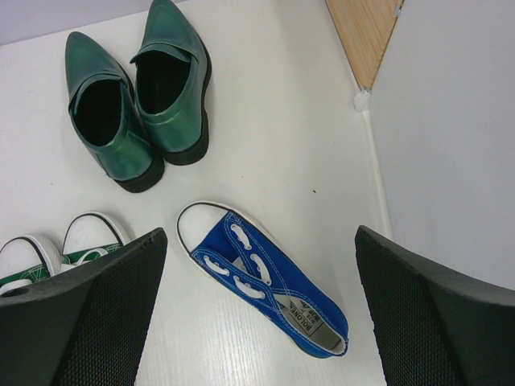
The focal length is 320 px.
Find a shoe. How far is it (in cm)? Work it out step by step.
Location: (235, 251)
Edges: (183, 210), (348, 341)
Size in pixels = √((348 − 183)² + (341 − 210)²) = 211 px
Physical size ≈ 24.1 cm
Depth = focal length × physical size ÷ size in pixels = 320 × 24.1 ÷ 211 = 36.5 cm
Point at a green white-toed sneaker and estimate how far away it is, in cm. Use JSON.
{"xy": [95, 235], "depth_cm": 39.8}
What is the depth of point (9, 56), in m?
0.57
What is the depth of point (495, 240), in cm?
22.1
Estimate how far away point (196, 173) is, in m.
0.46
